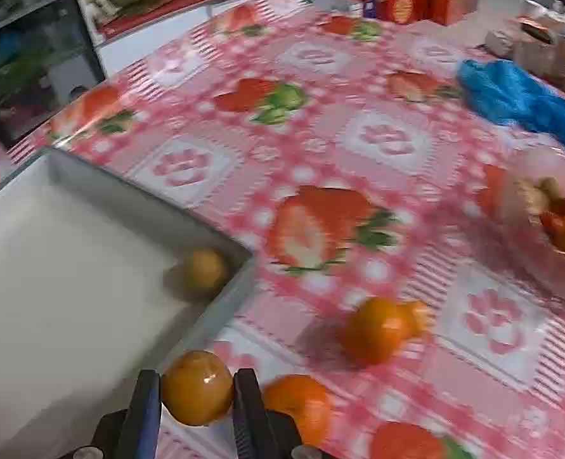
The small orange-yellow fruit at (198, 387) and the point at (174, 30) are 1680 millimeters apart.
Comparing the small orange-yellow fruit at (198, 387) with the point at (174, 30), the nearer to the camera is the small orange-yellow fruit at (198, 387).
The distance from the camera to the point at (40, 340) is 195 millimeters.
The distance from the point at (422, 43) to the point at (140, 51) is 1283 millimeters.
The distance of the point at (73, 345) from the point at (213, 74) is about 321 millimeters.
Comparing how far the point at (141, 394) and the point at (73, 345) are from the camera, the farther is the point at (73, 345).
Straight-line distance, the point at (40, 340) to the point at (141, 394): 150 millimeters.
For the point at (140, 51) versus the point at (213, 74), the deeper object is the point at (140, 51).
